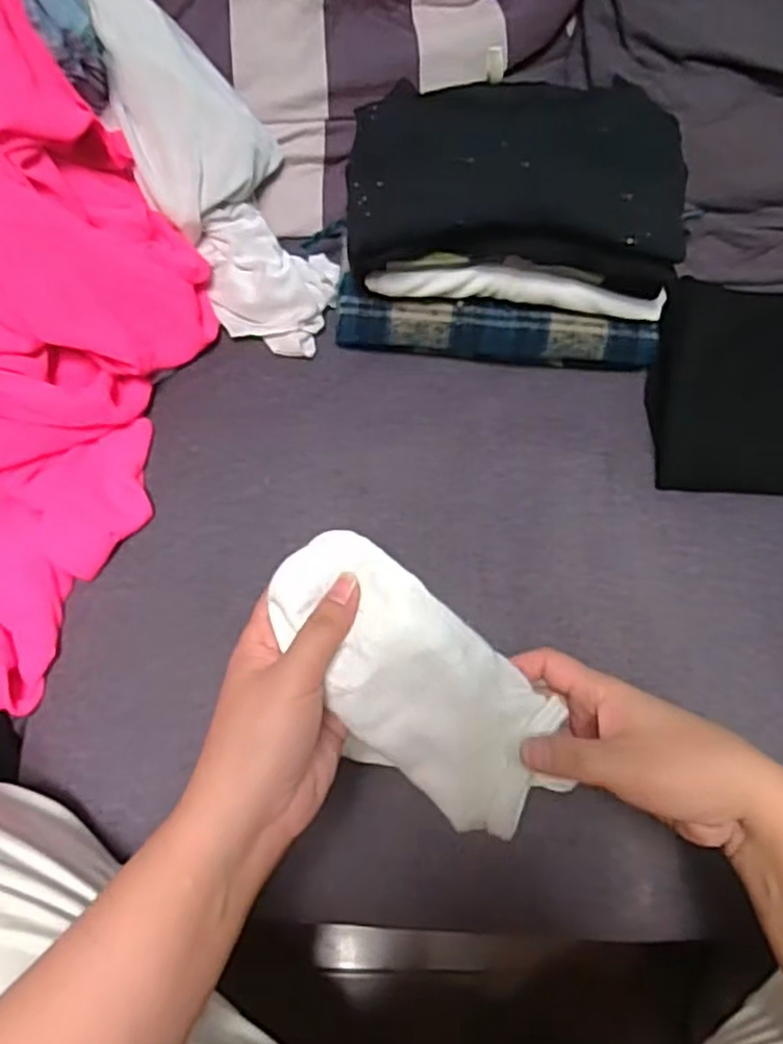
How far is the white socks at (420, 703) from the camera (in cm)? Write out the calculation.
Edges: (289, 557), (569, 791)
Actual size ≈ 19.4 cm
Apparent size = √((569 - 289)² + (791 - 557)²) = 365 px
Focal length ≈ 730 px
Distance = focal length × actual size / apparent size = 730 × 19.4 / 365 = 38.8 cm
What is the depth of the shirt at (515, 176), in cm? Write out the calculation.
Edges: (347, 189), (686, 189)
Actual size ≈ 28.1 cm
Apparent size = 686 - 347 = 339 px
Distance = focal length × actual size / apparent size = 730 × 28.1 / 339 = 60.5 cm
